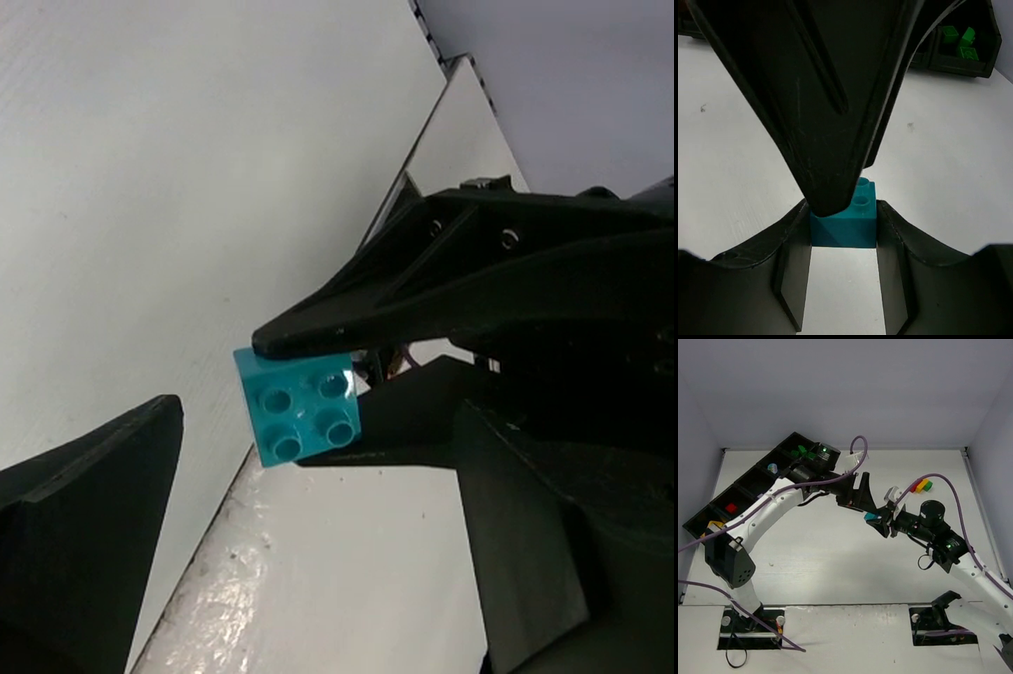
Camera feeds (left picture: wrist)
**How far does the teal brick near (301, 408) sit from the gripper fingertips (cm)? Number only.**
0.7

